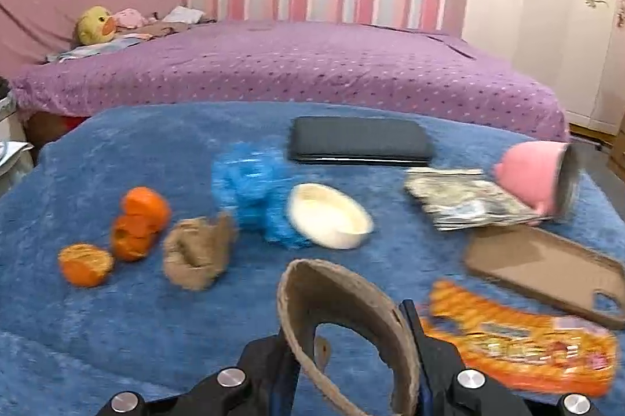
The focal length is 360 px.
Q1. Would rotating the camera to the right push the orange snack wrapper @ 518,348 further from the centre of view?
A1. no

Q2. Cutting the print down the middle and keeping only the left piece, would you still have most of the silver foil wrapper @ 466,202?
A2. no

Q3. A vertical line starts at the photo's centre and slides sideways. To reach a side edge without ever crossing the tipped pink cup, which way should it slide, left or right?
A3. left

